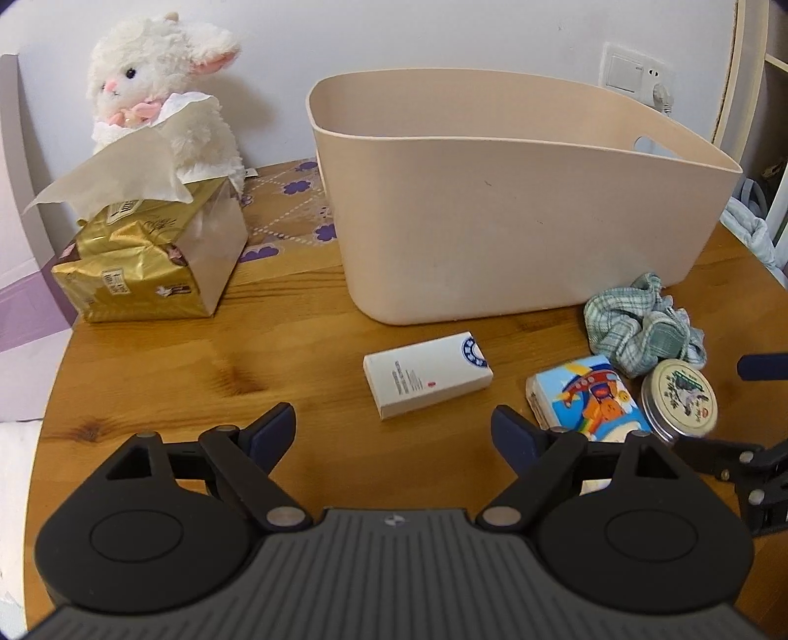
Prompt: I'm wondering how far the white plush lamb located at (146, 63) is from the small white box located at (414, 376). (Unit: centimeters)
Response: I'd say 33.3 centimeters.

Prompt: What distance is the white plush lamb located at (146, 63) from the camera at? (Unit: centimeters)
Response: Estimated at 19.9 centimeters.

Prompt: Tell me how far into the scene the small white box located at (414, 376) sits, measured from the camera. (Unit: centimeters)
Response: 17.8 centimeters, roughly.

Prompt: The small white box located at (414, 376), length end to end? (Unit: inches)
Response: 2.4 inches or so.

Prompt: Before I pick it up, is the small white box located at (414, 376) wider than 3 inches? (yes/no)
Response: No.

